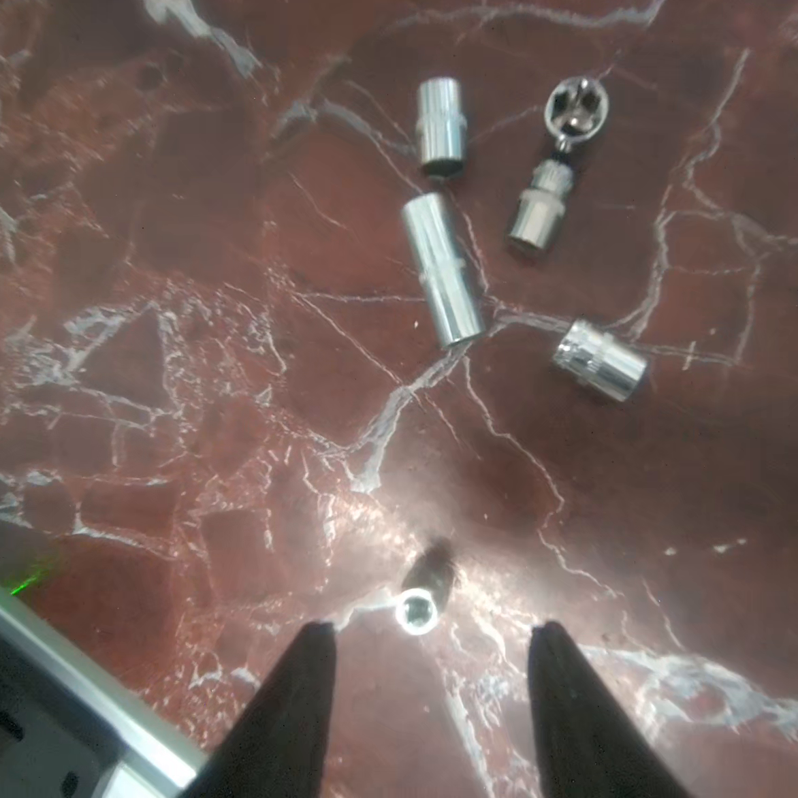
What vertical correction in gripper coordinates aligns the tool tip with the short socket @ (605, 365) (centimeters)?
3.0 up
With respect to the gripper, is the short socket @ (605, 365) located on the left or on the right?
right
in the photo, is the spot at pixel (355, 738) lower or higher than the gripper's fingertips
lower
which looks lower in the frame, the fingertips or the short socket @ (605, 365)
the fingertips
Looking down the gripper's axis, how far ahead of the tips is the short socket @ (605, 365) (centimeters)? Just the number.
6.6
